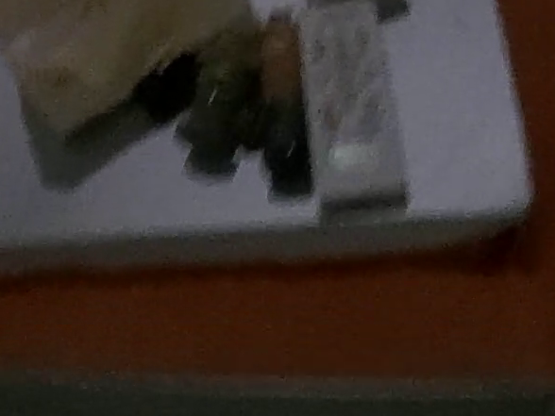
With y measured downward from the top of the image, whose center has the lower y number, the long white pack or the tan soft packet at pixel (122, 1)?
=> The tan soft packet
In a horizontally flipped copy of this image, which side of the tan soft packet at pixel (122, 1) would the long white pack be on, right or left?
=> Left
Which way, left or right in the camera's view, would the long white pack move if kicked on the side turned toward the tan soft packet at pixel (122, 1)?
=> Right
